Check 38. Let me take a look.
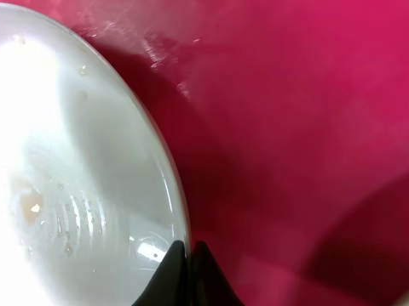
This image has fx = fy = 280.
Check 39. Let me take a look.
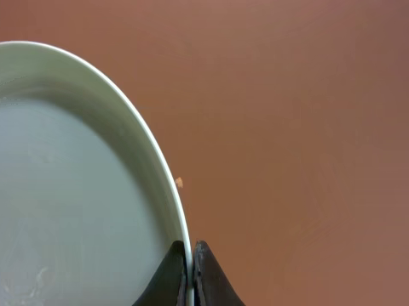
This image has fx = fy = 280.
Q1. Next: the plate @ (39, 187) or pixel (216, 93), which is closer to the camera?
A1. The plate @ (39, 187).

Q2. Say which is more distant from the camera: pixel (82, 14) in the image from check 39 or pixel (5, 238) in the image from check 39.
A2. Pixel (82, 14) in the image from check 39.

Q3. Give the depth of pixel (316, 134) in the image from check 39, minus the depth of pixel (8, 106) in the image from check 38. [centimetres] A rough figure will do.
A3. 27 cm.

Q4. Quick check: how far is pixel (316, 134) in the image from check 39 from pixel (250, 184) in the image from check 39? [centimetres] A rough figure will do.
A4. Approximately 12 cm.

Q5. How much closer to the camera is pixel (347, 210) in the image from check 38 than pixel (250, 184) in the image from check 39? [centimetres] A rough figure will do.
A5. 31 cm.

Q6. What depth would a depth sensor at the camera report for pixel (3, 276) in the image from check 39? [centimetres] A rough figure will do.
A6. Approximately 13 cm.

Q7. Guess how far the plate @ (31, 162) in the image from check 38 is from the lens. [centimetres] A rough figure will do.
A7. Approximately 13 cm.

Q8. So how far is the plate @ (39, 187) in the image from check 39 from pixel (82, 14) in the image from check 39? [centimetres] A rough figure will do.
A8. Approximately 38 cm.

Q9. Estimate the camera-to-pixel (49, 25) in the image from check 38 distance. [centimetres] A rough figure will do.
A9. Approximately 11 cm.

